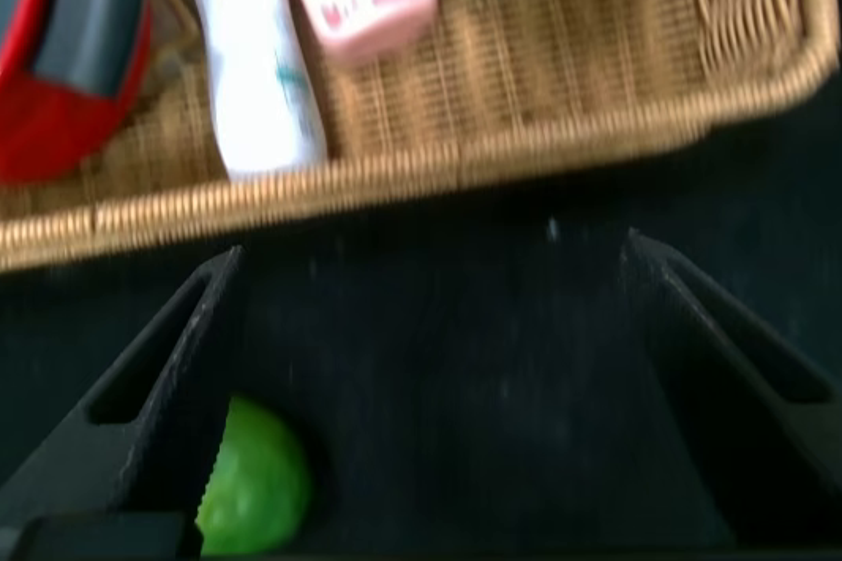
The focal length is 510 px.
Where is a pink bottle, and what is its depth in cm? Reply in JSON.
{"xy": [365, 22], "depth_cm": 20.6}
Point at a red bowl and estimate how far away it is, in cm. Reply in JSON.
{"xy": [29, 124], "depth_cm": 16.9}
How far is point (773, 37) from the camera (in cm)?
19.5
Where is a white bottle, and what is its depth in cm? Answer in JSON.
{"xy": [267, 120], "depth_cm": 19.8}
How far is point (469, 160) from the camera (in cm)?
18.1
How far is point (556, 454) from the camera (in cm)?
24.7
